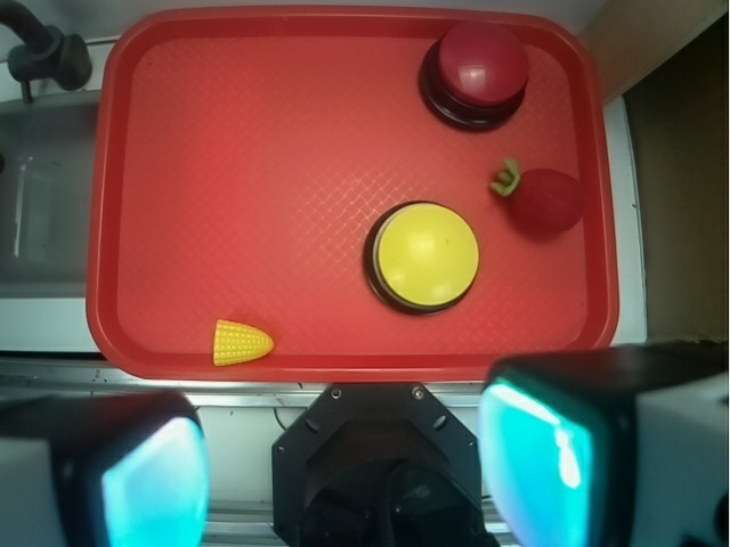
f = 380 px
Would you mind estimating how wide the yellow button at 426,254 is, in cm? 7.0 cm.
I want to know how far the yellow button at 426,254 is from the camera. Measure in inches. 10.1 in.
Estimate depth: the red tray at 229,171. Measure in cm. 29.2 cm.
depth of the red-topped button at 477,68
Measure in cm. 26.4 cm.
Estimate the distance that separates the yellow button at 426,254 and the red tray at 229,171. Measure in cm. 16.4 cm.
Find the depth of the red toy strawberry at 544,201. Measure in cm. 25.7 cm.
